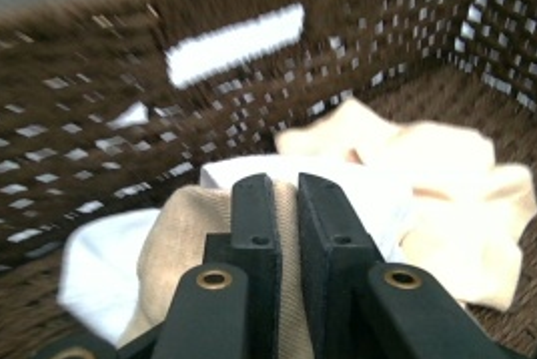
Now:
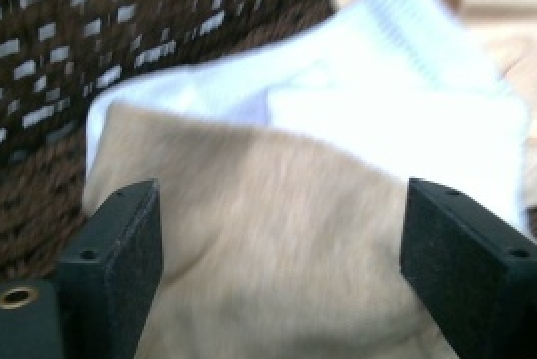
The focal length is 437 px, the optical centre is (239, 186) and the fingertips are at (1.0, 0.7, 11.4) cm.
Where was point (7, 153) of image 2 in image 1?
out of view
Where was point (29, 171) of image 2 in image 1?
[7, 284]
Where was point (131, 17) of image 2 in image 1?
[114, 167]
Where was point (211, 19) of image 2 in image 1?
[177, 166]
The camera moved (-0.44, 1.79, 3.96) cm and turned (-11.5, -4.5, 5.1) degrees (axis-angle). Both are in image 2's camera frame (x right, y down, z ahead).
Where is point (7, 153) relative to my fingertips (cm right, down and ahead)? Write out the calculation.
Match in image 1: out of view, so can't triangulate
Estimated depth ≈ 17.3 cm
Right of the camera = (x − centre x) × depth / focal length = (7 − 239) × 17.3 / 437 = -9.2 cm
Down from the camera = (y − centre y) × depth / focal length = (153 − 186) × 17.3 / 437 = -1.3 cm
From the fingertips = (right, down, depth) − fingertips = (-9.2, -1.3, 17.3) − (1.0, 0.7, 11.4) = (-10.2, -2.0, 5.9) cm
Is that point where the fingertips would close? no
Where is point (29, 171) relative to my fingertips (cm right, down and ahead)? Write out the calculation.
Match in image 1: (7, 284)
Lens distortion: small
Without the rotation = (7, 284) rotated by (11.5, 4.5, -5.1) degrees = (60, 210)
Parallax in y = 210 − 171 = 39 px
Pixels from centre = 210 − 186 = 24 px
Depth = (focal length × move down − pixels from centre × move ahead) / parallax = (437 × 1.79 − 24 × 3.96) / 39 = (782.23 − 95.04) / 39 = 687.19 / 39 = 17.6 cm
Right of the camera = (x − centre x) × depth / focal length = (29 − 239) × 17.6 / 437 = -8.5 cm
Down from the camera = (y − centre y) × depth / focal length = (171 − 186) × 17.6 / 437 = -0.6 cm
From the fingertips = (right, down, depth) − fingertips = (-8.5, -0.6, 17.6) − (1.0, 0.7, 11.4) = (-9.5, -1.3, 6.2) cm
Is that point where the fingertips would close? no
